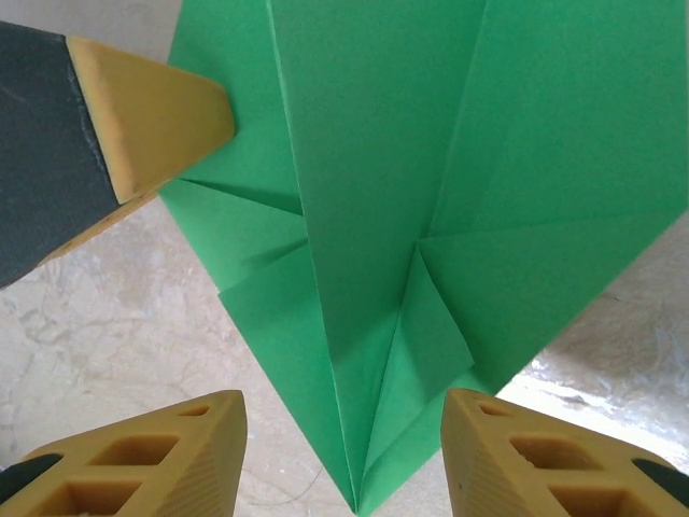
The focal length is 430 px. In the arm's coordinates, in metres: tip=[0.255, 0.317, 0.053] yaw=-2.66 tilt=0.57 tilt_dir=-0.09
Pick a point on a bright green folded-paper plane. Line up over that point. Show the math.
Bright green folded-paper plane: at (444, 169)
Spot straight below the gripper: (397, 359)
Offset right in the image ≈ 0.010 m
Offset up in the image ≈ 0.053 m
Image right, in the arm's axes = (cos(yaw), sin(yaw)) = (cos(-2.66), sin(-2.66)) = (-0.886, -0.463)
Image up, in the arm's axes = (-sin(yaw), cos(yaw)) = (0.463, -0.886)
Move = offset right × image right + offset up × image up = 0.010 × (-0.886, -0.463) + 0.053 × (0.463, -0.886) = (0.016, -0.052) m
Target = tip + move = (0.255, 0.317) + (0.016, -0.052) = (0.271, 0.265) m
Distance to move = √(0.016² + (-0.052)²) = 0.054 m
Already lined up (within 0.02 m)? 0.054 ≥ 0.02, so no
